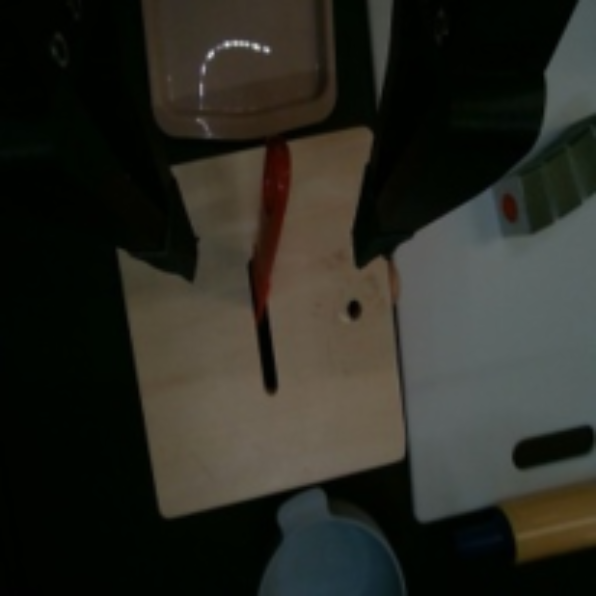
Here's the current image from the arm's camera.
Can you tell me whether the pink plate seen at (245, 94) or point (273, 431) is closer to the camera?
Point (273, 431).

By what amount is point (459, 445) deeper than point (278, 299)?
10.9 cm.

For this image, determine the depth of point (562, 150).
28.4 cm.

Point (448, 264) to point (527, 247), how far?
7.1 cm.

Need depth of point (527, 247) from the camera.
31.5 cm.

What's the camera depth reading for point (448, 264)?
31.4 cm.

